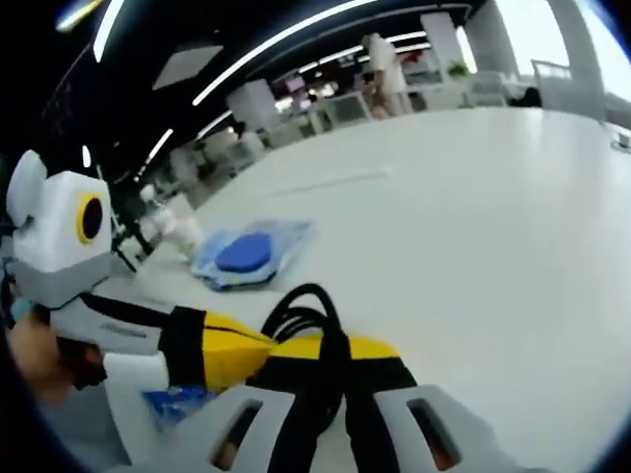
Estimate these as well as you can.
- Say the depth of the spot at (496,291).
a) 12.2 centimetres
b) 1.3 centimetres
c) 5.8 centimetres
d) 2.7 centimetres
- a
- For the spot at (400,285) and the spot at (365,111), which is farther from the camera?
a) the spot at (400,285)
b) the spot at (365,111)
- b
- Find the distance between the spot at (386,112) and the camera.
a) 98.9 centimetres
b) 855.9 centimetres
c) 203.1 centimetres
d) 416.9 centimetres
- c
